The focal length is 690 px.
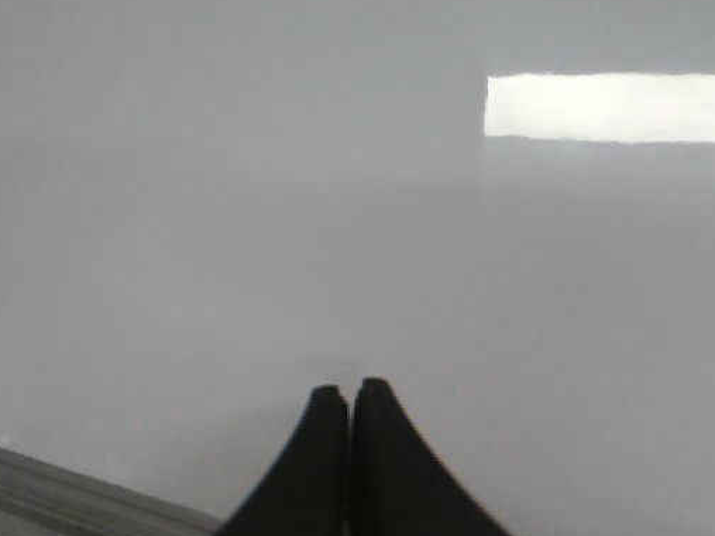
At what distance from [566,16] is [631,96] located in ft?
0.076

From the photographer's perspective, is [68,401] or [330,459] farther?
[68,401]

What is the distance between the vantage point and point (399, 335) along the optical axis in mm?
149

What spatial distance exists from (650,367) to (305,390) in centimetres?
7.1

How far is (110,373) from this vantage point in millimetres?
166

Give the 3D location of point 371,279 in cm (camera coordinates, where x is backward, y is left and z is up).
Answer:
(-15.3, -0.3, -0.3)

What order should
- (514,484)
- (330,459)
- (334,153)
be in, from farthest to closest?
(334,153)
(514,484)
(330,459)

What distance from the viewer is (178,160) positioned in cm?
16.9

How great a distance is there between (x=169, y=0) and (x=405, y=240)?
0.293 feet

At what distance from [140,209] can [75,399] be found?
1.87 inches

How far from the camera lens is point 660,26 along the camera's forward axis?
14.7 centimetres

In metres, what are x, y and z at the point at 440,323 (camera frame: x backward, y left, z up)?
(-0.147, -0.018, -0.012)

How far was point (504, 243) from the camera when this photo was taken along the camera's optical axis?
0.147 m

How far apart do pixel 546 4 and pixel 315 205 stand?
0.068 meters

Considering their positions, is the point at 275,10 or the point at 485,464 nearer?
the point at 485,464

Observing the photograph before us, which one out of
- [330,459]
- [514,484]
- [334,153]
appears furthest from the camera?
[334,153]

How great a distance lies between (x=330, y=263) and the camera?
0.512 feet

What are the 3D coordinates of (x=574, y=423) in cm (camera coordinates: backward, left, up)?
(-13.8, -4.3, -3.1)

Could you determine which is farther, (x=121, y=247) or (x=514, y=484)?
(x=121, y=247)

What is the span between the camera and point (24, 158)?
0.181 meters

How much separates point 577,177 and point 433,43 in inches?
1.78

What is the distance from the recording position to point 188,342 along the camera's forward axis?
6.37 inches

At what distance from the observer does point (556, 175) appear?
147 millimetres
